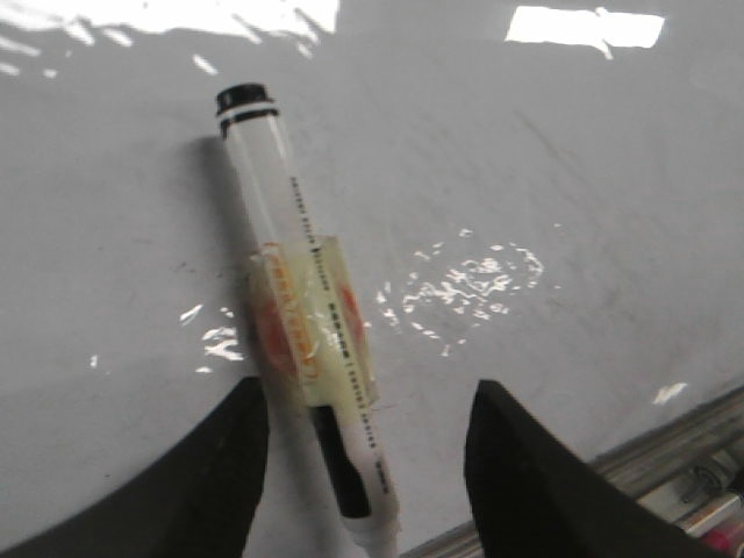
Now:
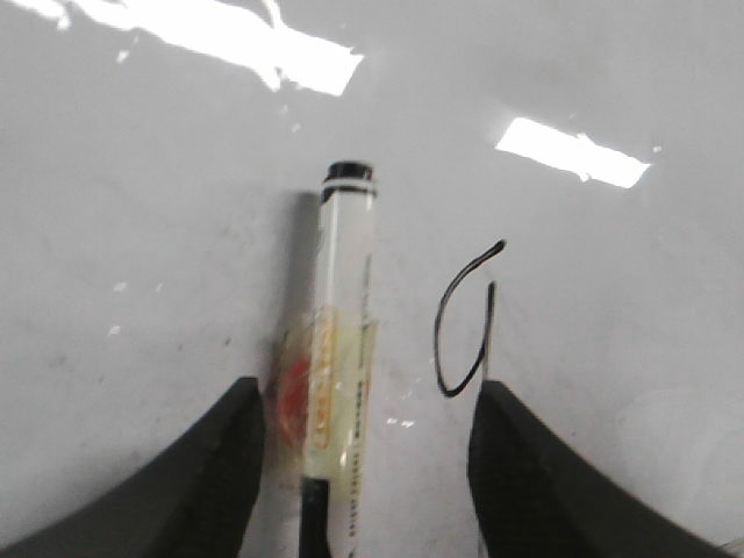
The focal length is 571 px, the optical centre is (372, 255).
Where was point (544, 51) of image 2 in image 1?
out of view
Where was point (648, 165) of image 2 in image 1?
[665, 18]
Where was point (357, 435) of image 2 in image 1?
moved
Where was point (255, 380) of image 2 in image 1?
on the gripper
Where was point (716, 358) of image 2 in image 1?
out of view
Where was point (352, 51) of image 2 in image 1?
out of view
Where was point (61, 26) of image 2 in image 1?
out of view
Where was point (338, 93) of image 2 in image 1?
out of view
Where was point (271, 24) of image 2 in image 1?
out of view
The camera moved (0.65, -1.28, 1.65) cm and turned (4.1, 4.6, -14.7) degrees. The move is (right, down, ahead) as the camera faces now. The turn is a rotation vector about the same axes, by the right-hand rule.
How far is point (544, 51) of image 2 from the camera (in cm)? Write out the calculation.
In image 1: out of view, so can't triangulate
Depth by eye ~ 23.4 cm
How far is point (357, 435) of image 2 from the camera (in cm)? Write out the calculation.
In image 1: it moved, so can't triangulate
Depth by eye ~ 15.0 cm
